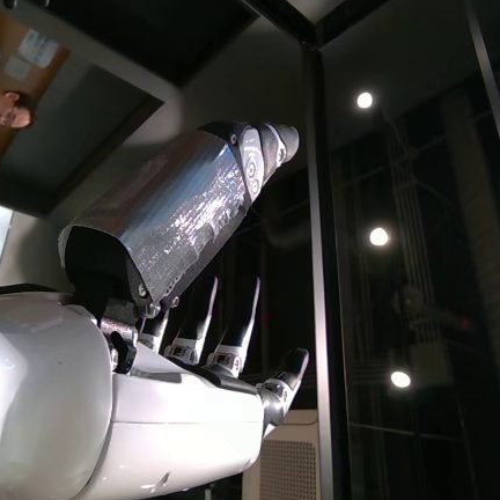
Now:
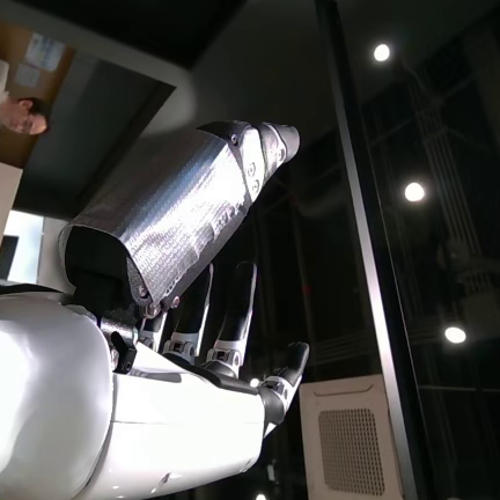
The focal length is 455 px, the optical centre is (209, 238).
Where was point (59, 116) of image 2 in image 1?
[44, 113]
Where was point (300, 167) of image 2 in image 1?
[273, 198]
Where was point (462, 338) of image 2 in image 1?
[406, 383]
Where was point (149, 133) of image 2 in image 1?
[132, 143]
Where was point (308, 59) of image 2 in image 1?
[295, 95]
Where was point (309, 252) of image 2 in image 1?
[273, 281]
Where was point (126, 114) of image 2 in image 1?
[111, 121]
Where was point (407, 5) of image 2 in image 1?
[393, 60]
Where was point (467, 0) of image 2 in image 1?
[447, 64]
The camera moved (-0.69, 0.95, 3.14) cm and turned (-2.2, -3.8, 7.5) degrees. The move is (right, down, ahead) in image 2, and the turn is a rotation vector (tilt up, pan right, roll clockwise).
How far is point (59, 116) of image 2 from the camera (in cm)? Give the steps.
In image 1: (44, 113)
Lens distortion: small
Corrected for the turn = (44, 113) rotated by (2.2, 3.8, -7.5) degrees = (60, 118)
Disparity in y = 118 - 116 = 2 px, too small to triangulate
Depth by eye ≈ 459.0 cm
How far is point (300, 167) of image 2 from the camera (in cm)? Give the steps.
In image 1: (273, 198)
Lens distortion: small
Corrected for the turn = (273, 198) rotated by (2.2, 3.8, -7.5) degrees = (297, 170)
Disparity in x = 297 - 300 = -3 px, too small to triangulate
Depth by eye ≈ 448.6 cm
